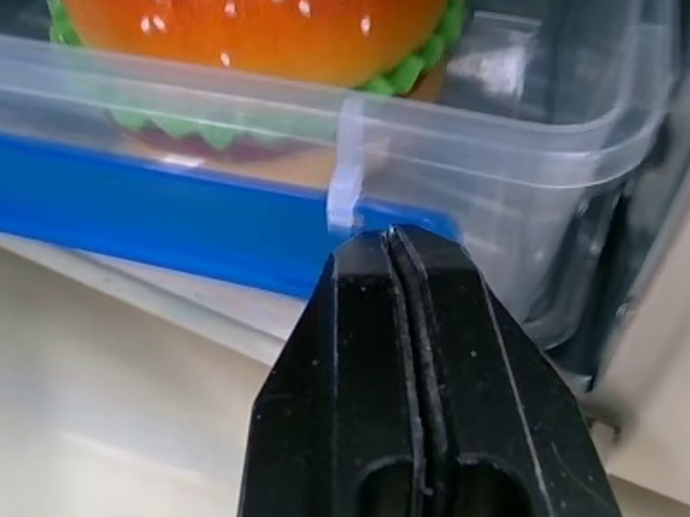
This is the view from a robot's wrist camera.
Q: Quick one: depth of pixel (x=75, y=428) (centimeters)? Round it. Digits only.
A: 20
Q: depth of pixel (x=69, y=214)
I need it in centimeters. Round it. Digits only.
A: 14
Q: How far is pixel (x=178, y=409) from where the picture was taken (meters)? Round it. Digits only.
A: 0.20
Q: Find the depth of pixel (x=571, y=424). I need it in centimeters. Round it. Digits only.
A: 6
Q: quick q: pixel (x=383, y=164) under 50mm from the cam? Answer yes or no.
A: No
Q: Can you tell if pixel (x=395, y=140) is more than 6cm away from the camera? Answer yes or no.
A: Yes
